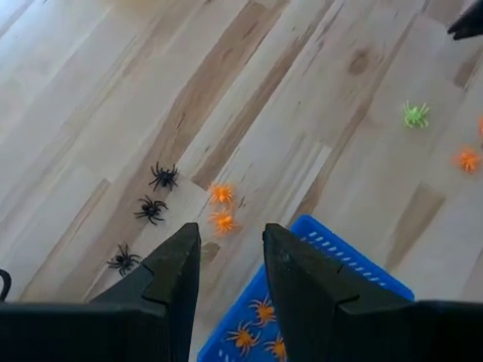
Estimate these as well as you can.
The displacement from the fingertips to the orange spider seen at (242, 337) in the end-effector frame is 24 mm right, 185 mm down and 141 mm forward.
The displacement from the fingertips to the light green spider seen at (415, 114) in the end-effector frame is 220 mm right, 6 mm up and 265 mm forward.
To be level with the blue basket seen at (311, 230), the gripper must still advance 152 mm.
The sideways correction needed to align the end effector with the black spider seen at (150, 209) is 68 mm left.
To bring the tool in line with the blue basket, nudge it right.
